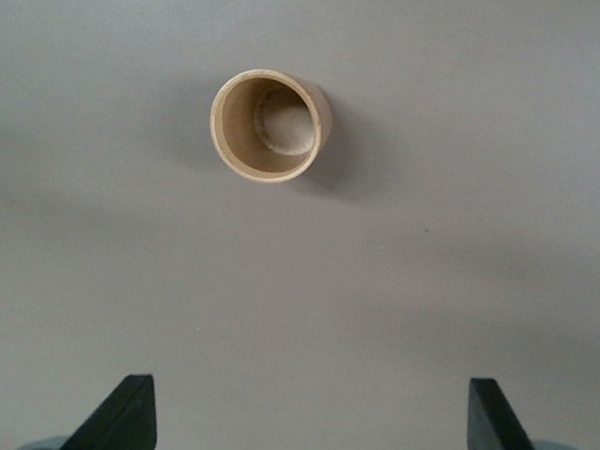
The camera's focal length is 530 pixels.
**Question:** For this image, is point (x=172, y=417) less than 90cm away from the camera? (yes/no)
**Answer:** Yes.

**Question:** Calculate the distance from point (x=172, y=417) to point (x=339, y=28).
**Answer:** 0.442m.

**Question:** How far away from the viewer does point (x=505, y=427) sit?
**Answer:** 0.118m.

